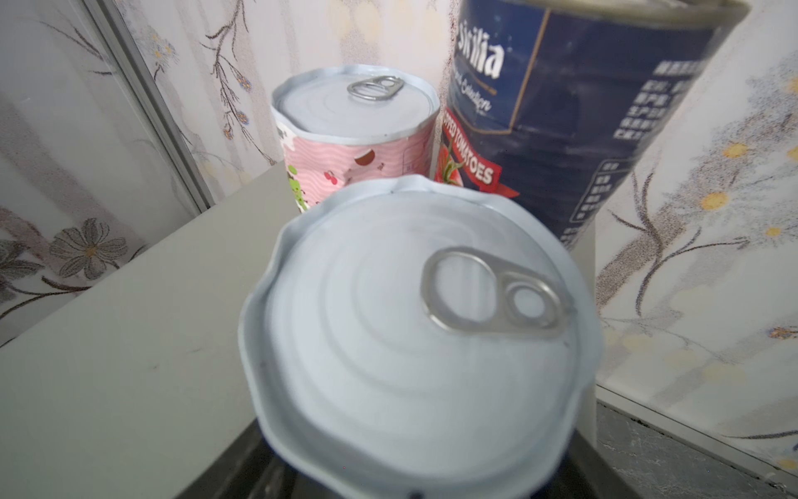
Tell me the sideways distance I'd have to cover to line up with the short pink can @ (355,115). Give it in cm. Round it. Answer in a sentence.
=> The left/right gap between the gripper fingers and the short pink can @ (355,115) measures 2 cm left.
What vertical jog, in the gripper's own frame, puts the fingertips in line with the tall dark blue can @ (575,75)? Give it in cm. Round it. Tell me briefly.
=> Shift 9 cm up.
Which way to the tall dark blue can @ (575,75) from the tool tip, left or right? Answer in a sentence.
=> Aligning the TCP with the tall dark blue can @ (575,75) requires a shift to the right.
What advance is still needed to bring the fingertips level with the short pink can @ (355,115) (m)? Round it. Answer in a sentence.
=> The forward distance from the fingertips along the gripper's pointing direction to the short pink can @ (355,115) is 0.07 m.
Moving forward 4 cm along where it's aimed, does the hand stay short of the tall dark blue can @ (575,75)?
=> no
